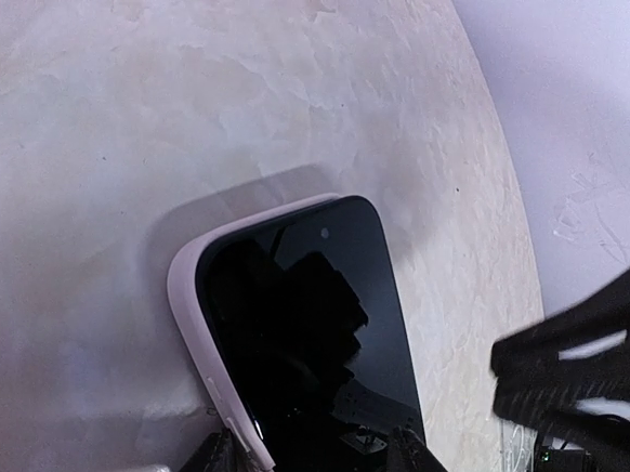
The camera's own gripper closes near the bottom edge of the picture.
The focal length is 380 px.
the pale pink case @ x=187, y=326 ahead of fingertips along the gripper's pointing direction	1.1 cm
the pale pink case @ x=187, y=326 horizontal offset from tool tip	left: 3.0 cm
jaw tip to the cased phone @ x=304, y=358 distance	3.0 cm
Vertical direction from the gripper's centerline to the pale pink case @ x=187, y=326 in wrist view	up
